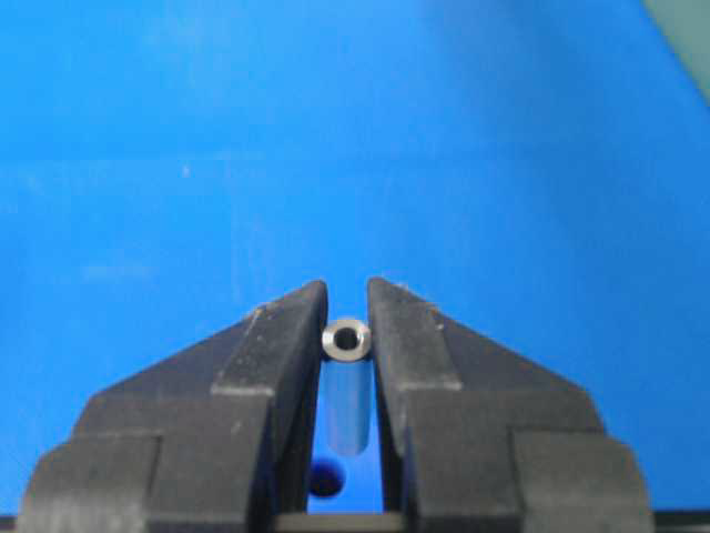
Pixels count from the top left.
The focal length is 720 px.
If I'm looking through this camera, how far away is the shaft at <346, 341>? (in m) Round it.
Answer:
0.16m
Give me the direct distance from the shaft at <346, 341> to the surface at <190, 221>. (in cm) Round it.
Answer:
19cm
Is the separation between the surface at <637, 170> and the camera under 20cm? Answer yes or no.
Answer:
no
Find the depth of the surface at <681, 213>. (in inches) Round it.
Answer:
14in
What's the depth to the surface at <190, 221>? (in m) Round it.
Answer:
0.32m
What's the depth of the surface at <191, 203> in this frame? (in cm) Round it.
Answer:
33cm
